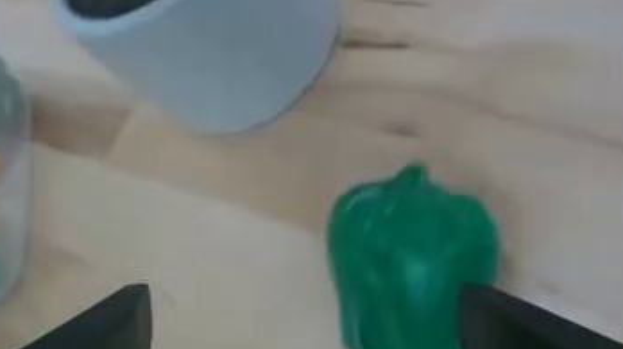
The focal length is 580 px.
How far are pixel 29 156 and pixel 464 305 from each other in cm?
26.7

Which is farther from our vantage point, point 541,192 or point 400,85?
point 400,85

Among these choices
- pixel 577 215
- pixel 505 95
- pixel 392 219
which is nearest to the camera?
pixel 392 219

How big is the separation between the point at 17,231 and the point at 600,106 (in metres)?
0.252

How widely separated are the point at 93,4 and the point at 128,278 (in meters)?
0.110

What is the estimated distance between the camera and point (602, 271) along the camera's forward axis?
0.563 ft

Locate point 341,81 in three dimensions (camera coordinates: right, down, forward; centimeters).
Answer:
(1.1, -3.7, 23.9)

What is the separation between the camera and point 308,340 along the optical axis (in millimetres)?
196

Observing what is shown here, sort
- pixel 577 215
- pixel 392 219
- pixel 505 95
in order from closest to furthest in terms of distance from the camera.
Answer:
pixel 392 219
pixel 577 215
pixel 505 95

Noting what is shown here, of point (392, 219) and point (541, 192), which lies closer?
point (392, 219)

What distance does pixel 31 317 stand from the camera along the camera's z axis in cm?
25.0

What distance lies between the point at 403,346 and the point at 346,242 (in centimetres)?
3.1

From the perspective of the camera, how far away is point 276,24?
0.707 feet

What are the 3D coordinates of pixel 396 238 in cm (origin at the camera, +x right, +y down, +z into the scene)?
(2.2, 1.7, 15.3)

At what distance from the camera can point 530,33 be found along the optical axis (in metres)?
0.215

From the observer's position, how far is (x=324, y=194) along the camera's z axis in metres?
0.219

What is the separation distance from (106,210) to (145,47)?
9.4cm

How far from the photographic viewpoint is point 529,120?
0.658 feet

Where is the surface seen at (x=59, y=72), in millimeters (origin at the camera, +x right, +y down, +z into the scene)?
(-144, -59, 323)

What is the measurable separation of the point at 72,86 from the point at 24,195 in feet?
0.218

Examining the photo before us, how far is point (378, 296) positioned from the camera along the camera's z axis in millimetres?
155

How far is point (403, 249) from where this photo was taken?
151mm

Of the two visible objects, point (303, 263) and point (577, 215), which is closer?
point (577, 215)
